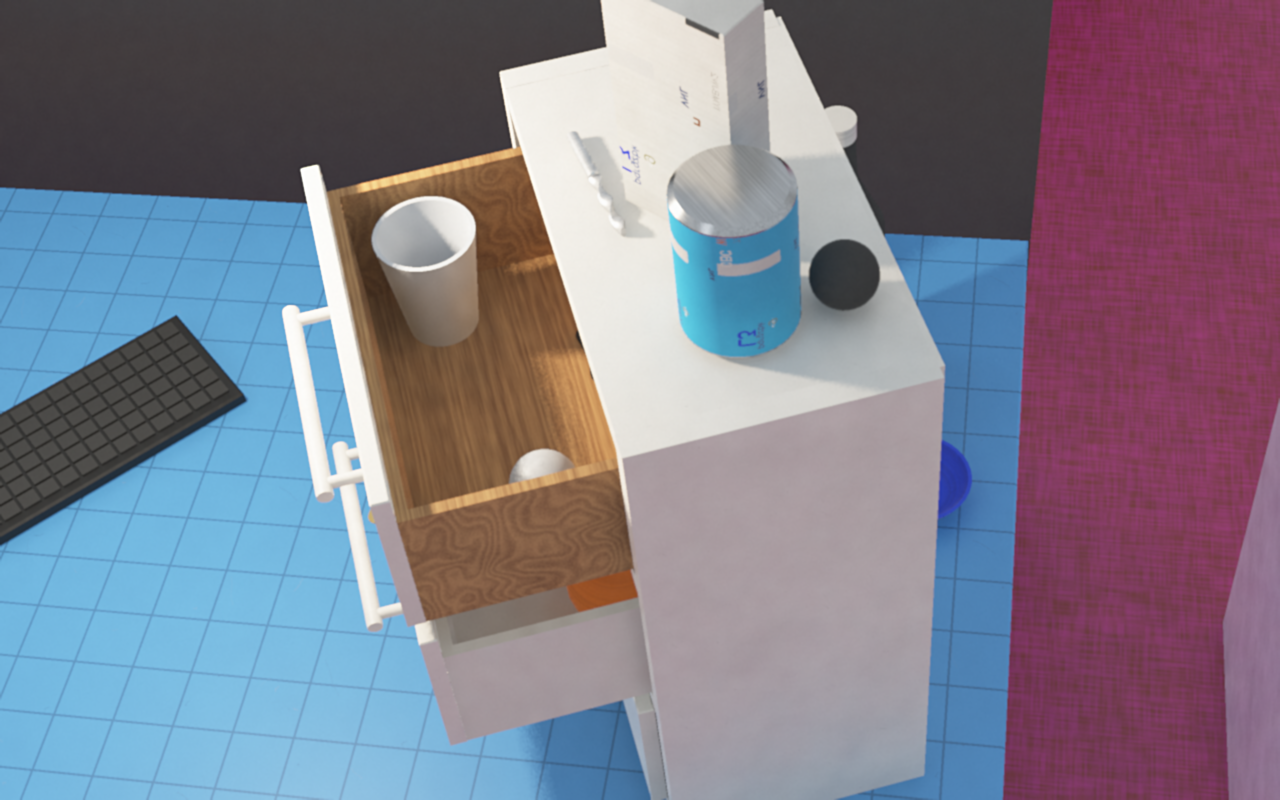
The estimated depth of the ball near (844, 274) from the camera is one hundred seventeen centimetres.
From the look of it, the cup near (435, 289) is one hundred thirty-five centimetres from the camera.
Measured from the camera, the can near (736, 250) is one hundred ten centimetres away.
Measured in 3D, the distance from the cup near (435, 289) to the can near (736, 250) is thirty-one centimetres.
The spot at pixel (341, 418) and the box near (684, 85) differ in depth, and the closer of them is the box near (684, 85).
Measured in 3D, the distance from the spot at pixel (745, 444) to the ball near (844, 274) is twelve centimetres.
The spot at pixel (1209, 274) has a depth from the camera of two hundred sixty-five centimetres.
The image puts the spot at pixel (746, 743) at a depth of one hundred forty-one centimetres.
